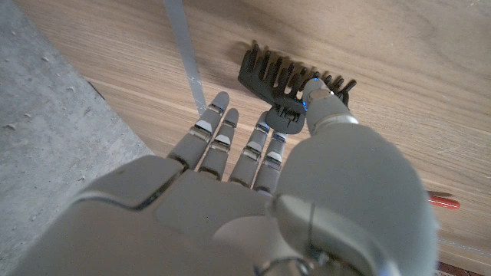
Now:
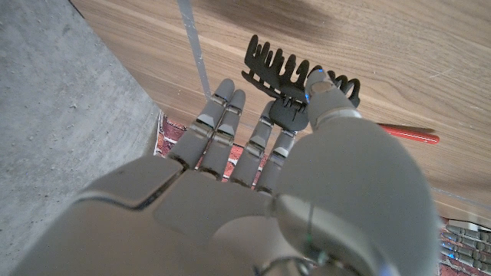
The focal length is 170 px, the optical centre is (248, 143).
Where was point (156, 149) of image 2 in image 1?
hidden
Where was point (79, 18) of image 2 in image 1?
[100, 99]
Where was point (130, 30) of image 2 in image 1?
[145, 108]
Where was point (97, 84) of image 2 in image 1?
[107, 153]
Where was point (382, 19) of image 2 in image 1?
[383, 109]
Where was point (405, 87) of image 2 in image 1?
[414, 158]
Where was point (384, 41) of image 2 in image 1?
[387, 124]
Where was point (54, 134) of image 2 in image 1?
[58, 209]
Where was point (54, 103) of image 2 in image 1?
[64, 179]
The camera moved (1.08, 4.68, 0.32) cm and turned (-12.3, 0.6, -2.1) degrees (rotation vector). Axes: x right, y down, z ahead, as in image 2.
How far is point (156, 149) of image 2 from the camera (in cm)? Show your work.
Match in image 1: hidden, so can't triangulate
Depth by eye ≈ 63.5 cm
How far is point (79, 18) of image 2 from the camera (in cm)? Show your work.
Match in image 1: (100, 99)
Lens distortion: small, but non-square pixels can throw off triangulation
Depth by eye ≈ 30.1 cm
